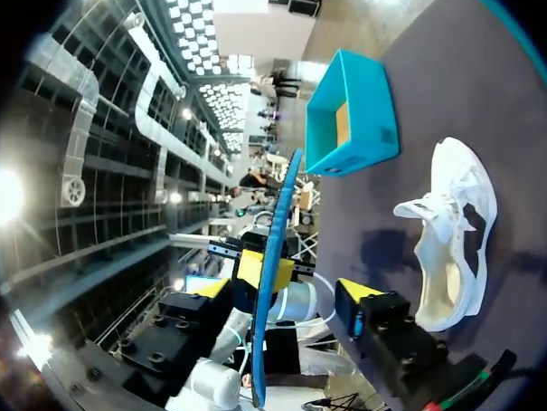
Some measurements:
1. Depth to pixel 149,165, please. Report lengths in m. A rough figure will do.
5.3 m
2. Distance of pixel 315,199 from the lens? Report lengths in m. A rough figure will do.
2.4 m
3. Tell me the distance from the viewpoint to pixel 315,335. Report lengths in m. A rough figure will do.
1.1 m
